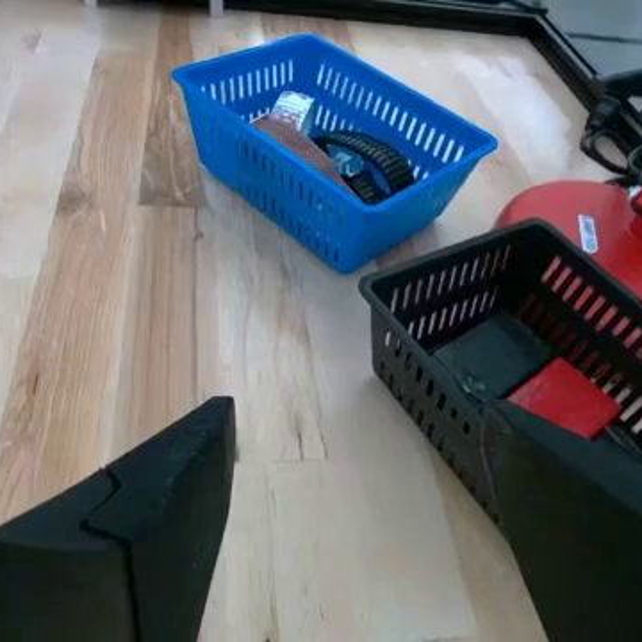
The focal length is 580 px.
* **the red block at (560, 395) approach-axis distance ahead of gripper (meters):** 0.13
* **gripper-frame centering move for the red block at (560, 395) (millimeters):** 102 to the right / 63 down
